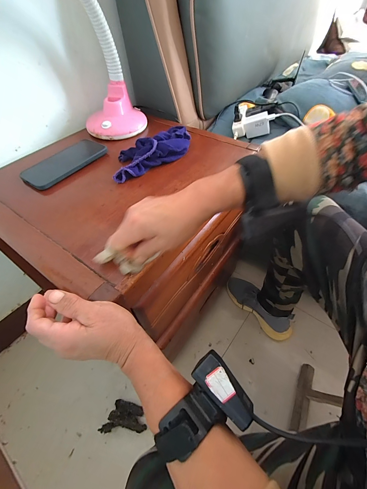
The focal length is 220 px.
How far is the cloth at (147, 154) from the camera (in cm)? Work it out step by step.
Edges: (113, 175), (190, 141)
Actual size parallel to the image plane ≈ 16.9 cm
Apparent size = √((190 - 113)² + (175 - 141)²) = 84 px
Depth = focal length · actual size / apparent size = 220 · 16.9 / 84 = 44.3 cm
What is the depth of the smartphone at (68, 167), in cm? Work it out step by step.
Edges: (26, 184), (102, 144)
Actual size parallel to the image plane ≈ 17.0 cm
Apparent size = √((102 - 26)² + (184 - 144)²) = 86 px
Depth = focal length · actual size / apparent size = 220 · 17.0 / 86 = 43.5 cm
